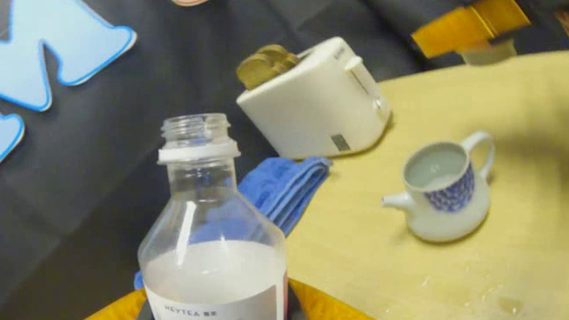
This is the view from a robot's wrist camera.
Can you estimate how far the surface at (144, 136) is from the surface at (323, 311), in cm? 39.3
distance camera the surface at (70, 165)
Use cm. 33.1
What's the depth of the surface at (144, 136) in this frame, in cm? 39.2
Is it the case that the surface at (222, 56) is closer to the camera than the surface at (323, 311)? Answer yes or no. no
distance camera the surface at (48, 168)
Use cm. 31.1
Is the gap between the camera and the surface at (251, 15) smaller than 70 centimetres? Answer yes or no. yes
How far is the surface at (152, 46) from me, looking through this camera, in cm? 39.5
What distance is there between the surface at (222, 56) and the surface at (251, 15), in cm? 10.7
